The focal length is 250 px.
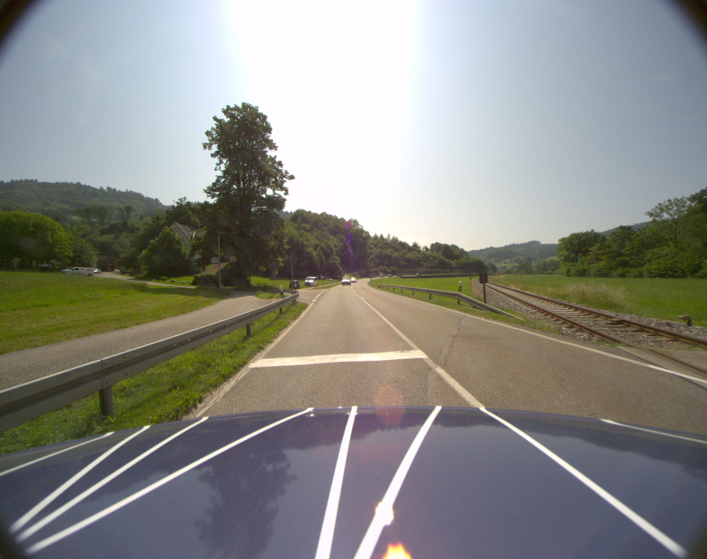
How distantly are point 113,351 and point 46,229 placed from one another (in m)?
73.4

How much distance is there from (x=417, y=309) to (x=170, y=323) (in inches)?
406

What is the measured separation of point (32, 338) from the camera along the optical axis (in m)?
6.19

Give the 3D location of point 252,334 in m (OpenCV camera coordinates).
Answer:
(-3.10, 1.57, 7.51)

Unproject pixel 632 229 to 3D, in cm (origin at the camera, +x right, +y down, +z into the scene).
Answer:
(7149, -1361, 6399)

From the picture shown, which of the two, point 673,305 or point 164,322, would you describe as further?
point 673,305

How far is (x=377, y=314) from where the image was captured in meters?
11.0

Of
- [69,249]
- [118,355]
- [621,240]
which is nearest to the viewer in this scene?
[118,355]

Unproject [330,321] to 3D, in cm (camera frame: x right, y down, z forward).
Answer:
(-100, 157, 1002)

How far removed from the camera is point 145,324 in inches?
343

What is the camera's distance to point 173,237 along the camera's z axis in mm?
57120

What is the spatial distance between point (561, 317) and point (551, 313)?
1.33 m

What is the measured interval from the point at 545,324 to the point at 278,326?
30.4ft

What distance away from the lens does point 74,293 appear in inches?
528

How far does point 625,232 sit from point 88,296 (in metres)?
102

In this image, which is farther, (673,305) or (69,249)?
(69,249)

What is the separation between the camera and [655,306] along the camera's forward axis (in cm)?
1463

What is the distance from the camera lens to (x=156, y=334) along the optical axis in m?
7.19

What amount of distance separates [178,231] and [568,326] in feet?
249

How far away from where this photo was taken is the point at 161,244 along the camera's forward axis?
56291 millimetres

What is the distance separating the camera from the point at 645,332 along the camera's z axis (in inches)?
273

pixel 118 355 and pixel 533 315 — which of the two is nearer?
pixel 118 355

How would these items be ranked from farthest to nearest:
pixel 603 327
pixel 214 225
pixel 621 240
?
pixel 621 240 > pixel 214 225 > pixel 603 327
